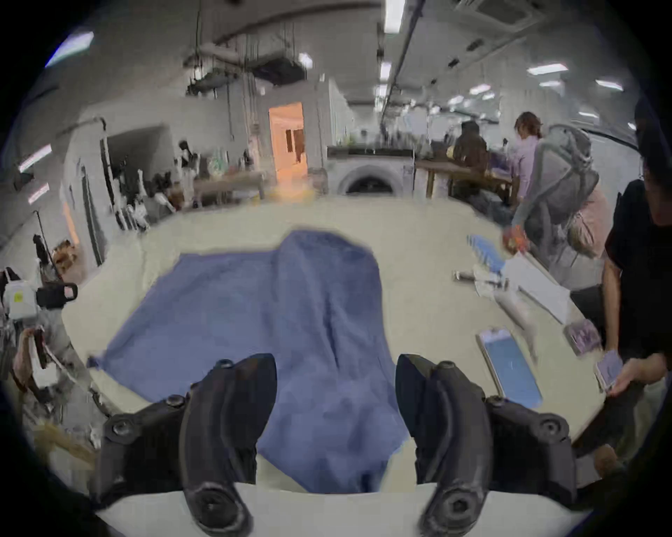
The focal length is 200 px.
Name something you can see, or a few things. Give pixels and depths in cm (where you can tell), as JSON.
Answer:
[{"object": "shirt", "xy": [273, 320], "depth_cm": 31.7}, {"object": "phone", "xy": [509, 367]}]

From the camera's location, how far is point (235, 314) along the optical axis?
0.334 meters

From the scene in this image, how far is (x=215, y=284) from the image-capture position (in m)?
0.410

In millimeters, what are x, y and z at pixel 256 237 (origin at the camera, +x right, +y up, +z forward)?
(-271, 108, 641)

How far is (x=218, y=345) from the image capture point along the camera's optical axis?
0.917 feet

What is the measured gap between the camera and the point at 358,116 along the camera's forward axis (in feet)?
19.052

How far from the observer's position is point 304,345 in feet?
0.923

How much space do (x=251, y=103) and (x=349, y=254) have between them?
6.764 m

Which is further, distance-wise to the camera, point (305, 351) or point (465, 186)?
point (465, 186)

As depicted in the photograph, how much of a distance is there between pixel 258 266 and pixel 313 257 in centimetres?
14.0

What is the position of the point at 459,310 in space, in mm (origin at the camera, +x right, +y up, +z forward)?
(229, -77, 318)

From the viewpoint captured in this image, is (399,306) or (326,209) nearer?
(399,306)

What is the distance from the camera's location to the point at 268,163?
5555mm

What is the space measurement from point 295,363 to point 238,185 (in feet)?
4.356

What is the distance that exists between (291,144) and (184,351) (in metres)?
6.546

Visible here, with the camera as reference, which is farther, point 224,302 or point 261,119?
point 261,119

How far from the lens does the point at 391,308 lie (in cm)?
34.0

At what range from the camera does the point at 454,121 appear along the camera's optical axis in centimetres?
528.0
